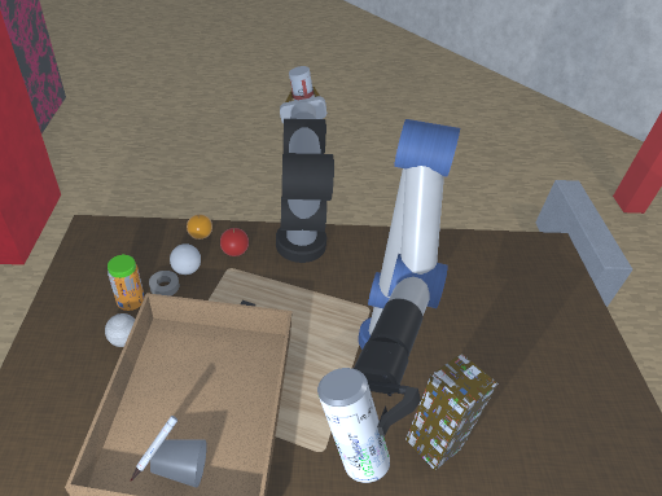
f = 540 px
<question>how far past the ball seen at (119, 329) is the bottle seen at (301, 83), depth-wise</question>
<answer>467 millimeters.</answer>
<question>Any idea how far the bottle seen at (301, 83) is from the cup seen at (180, 461)?</question>
<answer>1030 millimeters.</answer>
<question>distance camera the surface at (367, 262)</question>
<answer>1288 millimeters.</answer>
<question>Could you tell me how far apart the can seen at (354, 424) and the surface at (249, 342) really are?</question>
<answer>557 millimeters.</answer>
<question>Can you tell me whether the can seen at (354, 424) or the cup seen at (180, 461) is closer to the camera?</question>
<answer>The can.</answer>
<question>What depth does the camera see the surface at (430, 354) at?</question>
<answer>1112 millimeters.</answer>
<question>What distance separates the surface at (197, 350) from the camera?</question>
<answer>1054 millimeters.</answer>
<question>At what distance from the camera does the surface at (319, 211) appear?</question>
<answer>1190 millimeters.</answer>
